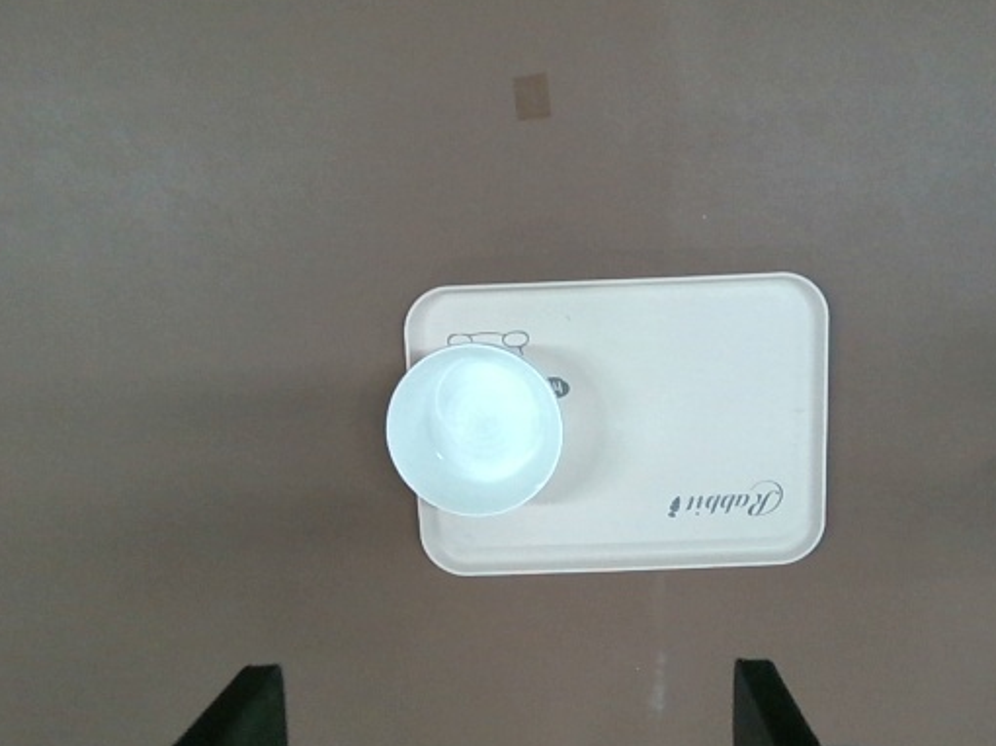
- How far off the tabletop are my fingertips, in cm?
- ~40.3 cm
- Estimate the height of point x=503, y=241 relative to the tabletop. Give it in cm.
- ~0.0 cm
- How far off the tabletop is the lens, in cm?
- ~55.4 cm
